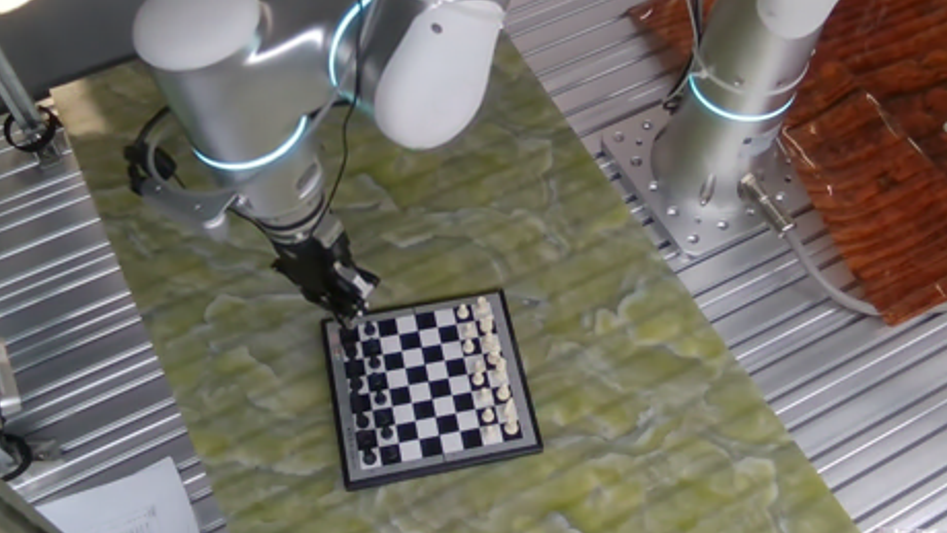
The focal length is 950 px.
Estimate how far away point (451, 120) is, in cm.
73.2
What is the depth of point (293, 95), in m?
0.780
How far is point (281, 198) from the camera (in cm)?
82.5
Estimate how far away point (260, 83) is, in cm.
72.3
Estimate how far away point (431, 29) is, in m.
0.674
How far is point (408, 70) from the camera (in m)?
0.682
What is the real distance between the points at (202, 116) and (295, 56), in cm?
8.7
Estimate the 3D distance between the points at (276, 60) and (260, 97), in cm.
3.5
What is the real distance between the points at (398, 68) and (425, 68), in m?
0.019
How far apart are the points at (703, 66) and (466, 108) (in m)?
0.433
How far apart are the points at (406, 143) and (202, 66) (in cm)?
15.6
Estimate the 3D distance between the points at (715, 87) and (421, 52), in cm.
48.9
